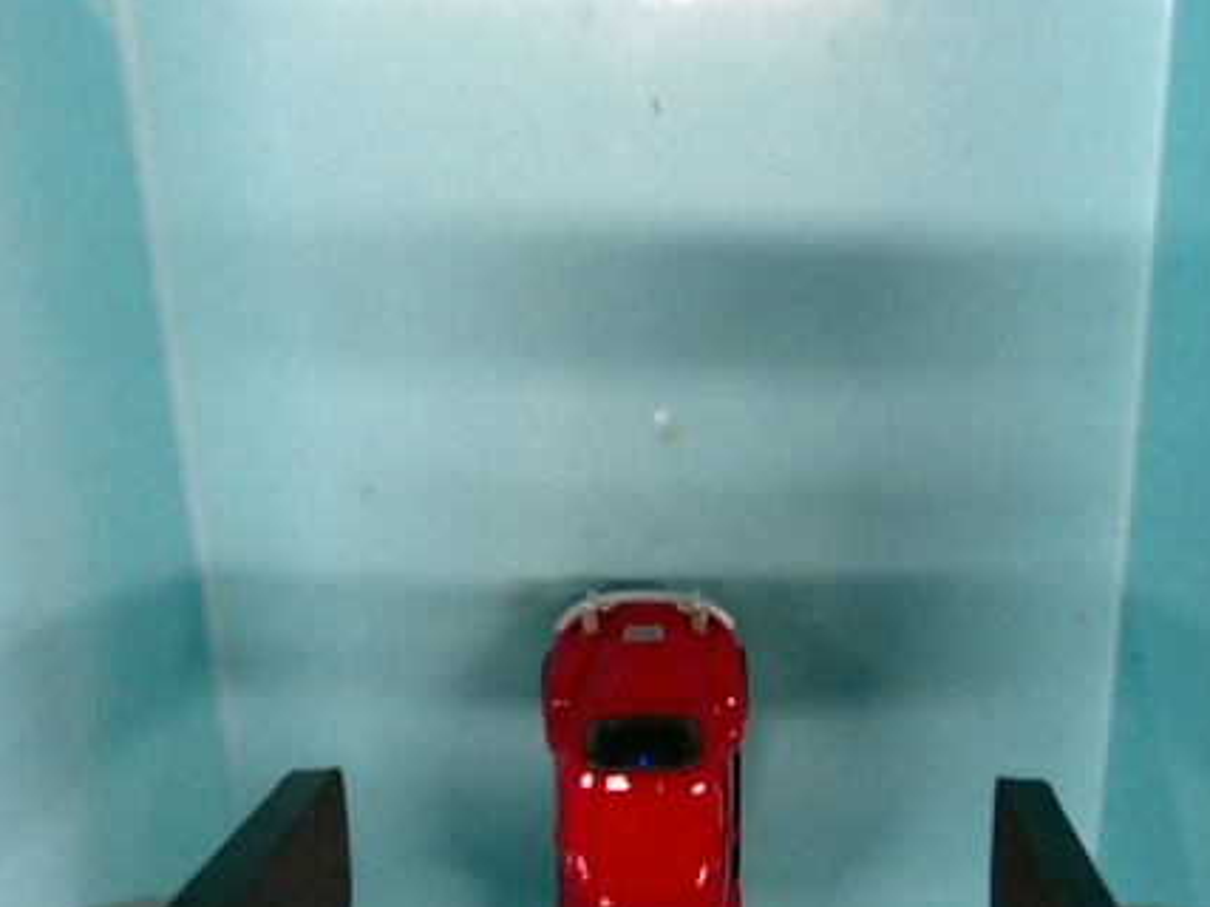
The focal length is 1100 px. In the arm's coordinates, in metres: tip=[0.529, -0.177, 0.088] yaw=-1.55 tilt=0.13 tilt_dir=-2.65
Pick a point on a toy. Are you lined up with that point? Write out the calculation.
Toy: at (641, 664)
Going straight down, the gripper lands at: (677, 562)
Offset right in the picture ≈ -0.008 m
Offset up in the picture ≈ -0.010 m
Picture right, in the arm's axes = (cos(yaw), sin(yaw)) = (cos(-1.55), sin(-1.55)) = (0.021, -1.000)
Picture up, in the arm's axes = (-sin(yaw), cos(yaw)) = (1.000, 0.021)
Move = offset right × picture right + offset up × picture up = -0.008 × (0.021, -1.000) + (-0.010) × (1.000, 0.021) = (-0.010, 0.008) m
Goal = tip + move = (0.529, -0.177) + (-0.010, 0.008) = (0.519, -0.169) m
Distance to move = √((-0.010)² + 0.008²) = 0.013 m
Lined up (within 0.02 m)? 0.013 < 0.02, so yes
